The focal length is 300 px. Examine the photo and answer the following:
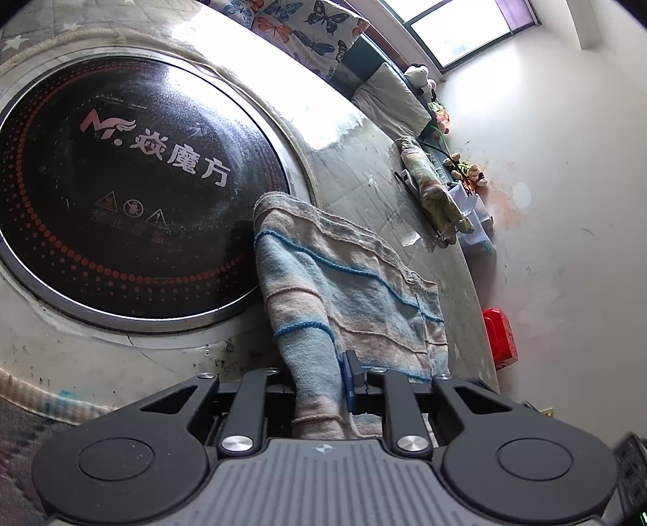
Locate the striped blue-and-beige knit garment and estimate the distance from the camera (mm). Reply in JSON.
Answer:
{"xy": [344, 279], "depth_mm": 176}

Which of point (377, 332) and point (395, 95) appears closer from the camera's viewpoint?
point (377, 332)

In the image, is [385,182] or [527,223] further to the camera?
[527,223]

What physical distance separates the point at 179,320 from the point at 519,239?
6.580 feet

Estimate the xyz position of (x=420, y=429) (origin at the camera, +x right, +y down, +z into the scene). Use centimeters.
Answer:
(2.4, 3.6, 6.7)

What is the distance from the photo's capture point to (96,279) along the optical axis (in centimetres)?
10.8

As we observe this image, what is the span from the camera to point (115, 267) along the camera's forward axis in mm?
118

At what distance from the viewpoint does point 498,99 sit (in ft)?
6.101

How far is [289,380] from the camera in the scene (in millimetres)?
104

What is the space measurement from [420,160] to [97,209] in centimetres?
53.1

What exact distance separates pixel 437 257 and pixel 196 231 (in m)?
0.394

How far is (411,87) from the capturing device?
5.785ft

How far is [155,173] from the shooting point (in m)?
0.151

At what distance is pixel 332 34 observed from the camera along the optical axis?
4.220 feet

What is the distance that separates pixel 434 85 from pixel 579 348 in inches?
82.72

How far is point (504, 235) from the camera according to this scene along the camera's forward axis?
1703 millimetres

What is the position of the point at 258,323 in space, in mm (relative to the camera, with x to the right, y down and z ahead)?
(-38, 23, 169)

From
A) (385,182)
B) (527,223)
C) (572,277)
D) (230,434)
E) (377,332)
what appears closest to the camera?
(230,434)
